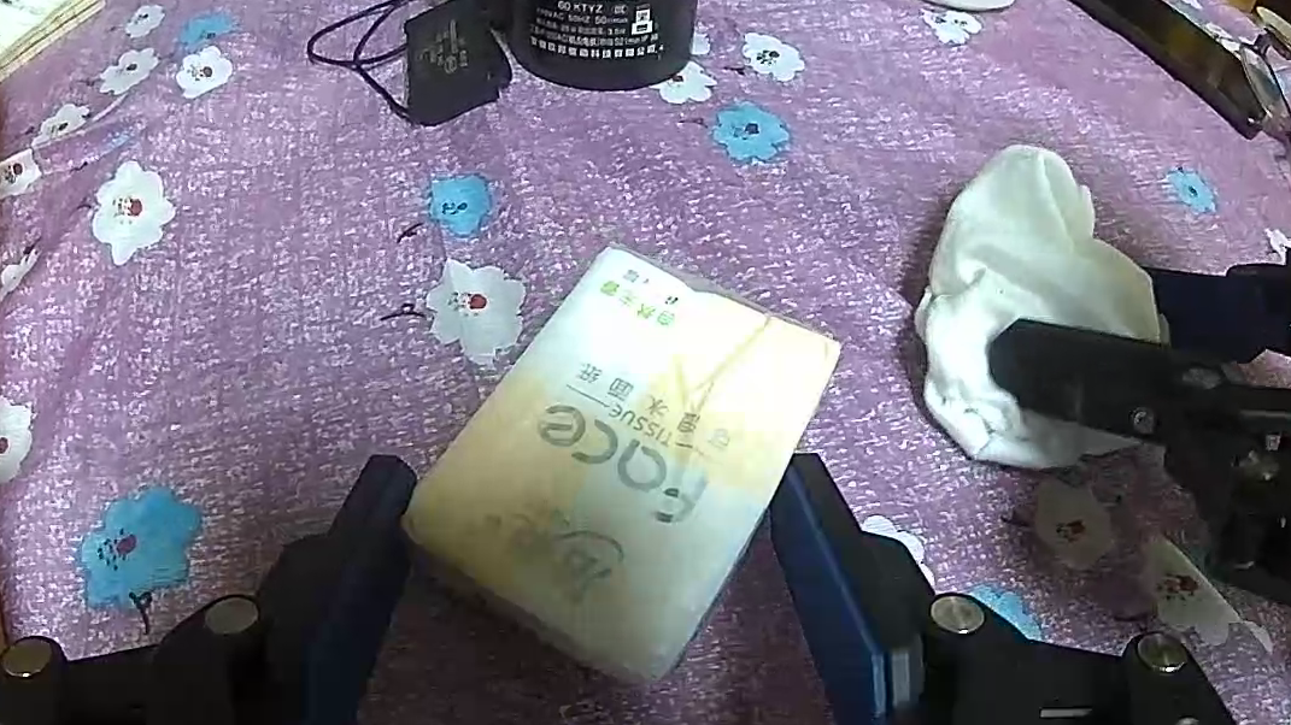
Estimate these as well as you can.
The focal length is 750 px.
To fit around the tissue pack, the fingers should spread five centimetres.
